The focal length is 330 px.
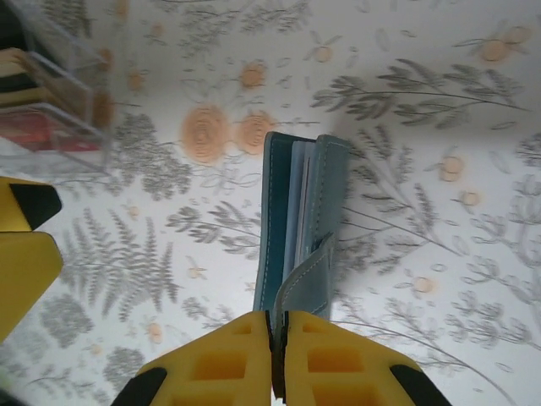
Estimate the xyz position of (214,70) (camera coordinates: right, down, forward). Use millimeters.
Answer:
(-41, -92, 230)

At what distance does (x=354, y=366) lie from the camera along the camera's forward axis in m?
0.067

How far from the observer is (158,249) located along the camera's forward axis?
26.4cm

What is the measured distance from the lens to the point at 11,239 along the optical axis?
100 mm

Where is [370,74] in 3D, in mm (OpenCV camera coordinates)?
(57, -74, 190)

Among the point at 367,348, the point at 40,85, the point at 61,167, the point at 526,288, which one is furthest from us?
the point at 61,167

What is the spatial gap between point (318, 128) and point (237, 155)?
59 millimetres

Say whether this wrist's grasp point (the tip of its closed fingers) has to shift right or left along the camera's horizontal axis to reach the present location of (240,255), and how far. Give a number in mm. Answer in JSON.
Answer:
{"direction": "left", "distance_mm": 24}

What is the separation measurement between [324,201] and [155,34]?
19.1 centimetres

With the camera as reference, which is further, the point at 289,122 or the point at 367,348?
the point at 289,122

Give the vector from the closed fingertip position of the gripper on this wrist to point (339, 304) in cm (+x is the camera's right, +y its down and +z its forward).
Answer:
(4.1, 2.9, 11.6)

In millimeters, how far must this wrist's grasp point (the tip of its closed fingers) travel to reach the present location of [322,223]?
79

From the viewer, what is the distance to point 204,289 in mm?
250

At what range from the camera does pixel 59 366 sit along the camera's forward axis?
0.329 m

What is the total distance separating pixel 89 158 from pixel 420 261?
0.265 m

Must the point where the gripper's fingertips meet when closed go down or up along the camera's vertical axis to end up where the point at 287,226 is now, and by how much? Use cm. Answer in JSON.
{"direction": "up", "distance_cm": 2.4}

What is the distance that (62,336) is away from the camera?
1.059 ft

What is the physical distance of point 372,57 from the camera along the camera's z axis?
0.189 meters

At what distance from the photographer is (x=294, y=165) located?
160 millimetres

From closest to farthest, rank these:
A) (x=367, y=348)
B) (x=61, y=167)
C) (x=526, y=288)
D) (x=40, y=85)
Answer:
(x=367, y=348) → (x=526, y=288) → (x=40, y=85) → (x=61, y=167)

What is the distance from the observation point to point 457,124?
0.175 meters

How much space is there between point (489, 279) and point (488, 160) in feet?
0.209

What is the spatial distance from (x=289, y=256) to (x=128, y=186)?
0.171 m

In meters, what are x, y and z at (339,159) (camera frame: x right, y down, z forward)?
(0.036, -0.024, 0.180)

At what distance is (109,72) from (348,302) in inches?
10.06

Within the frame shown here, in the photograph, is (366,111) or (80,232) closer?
(366,111)

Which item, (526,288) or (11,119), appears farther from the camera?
(11,119)
